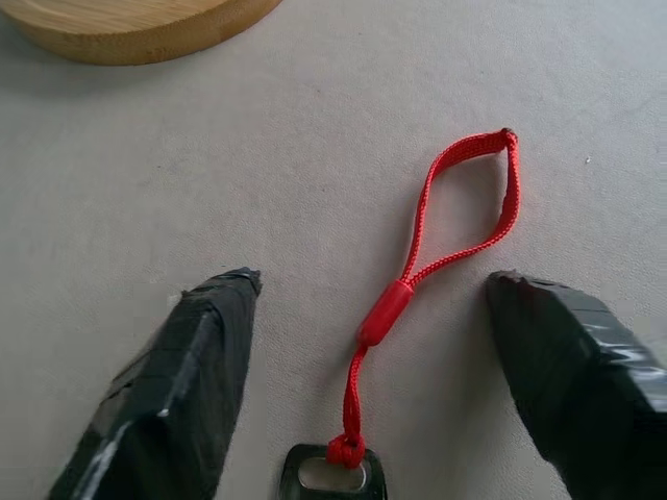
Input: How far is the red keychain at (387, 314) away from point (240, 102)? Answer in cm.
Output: ~8.5cm
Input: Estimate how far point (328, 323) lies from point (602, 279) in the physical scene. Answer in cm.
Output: ~6.9cm
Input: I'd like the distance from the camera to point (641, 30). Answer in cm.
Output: ~13.5cm
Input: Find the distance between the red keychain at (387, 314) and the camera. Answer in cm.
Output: ~9.3cm
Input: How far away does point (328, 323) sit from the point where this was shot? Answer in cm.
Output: ~10.0cm
